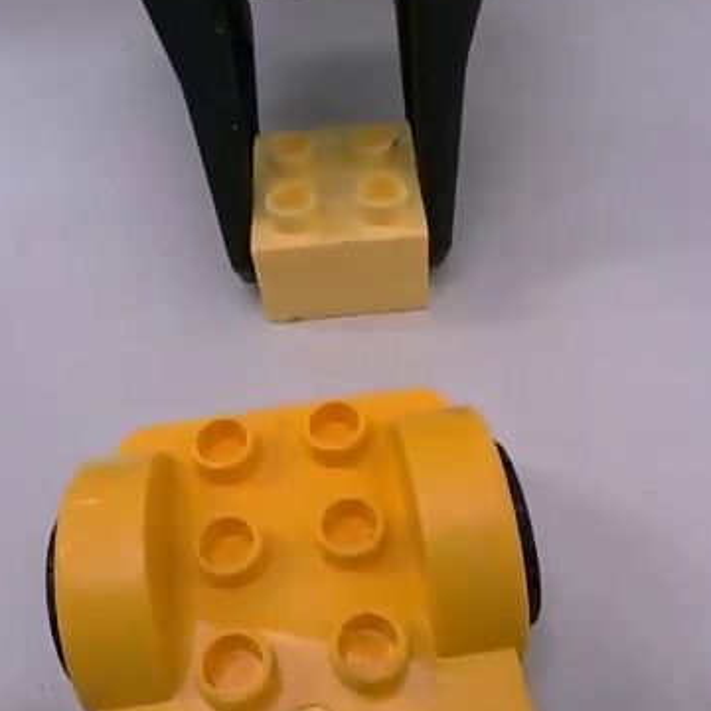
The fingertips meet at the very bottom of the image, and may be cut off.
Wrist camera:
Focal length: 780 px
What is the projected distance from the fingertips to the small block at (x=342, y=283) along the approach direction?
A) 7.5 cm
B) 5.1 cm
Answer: A
